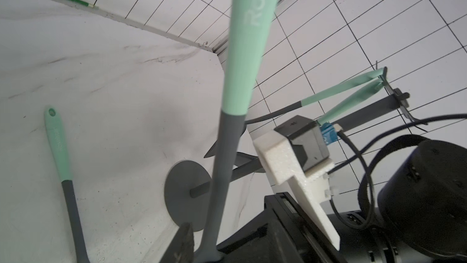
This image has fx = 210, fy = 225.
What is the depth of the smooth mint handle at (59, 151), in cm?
29.6
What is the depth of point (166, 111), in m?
0.495
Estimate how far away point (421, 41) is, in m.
0.526
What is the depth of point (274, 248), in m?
0.077
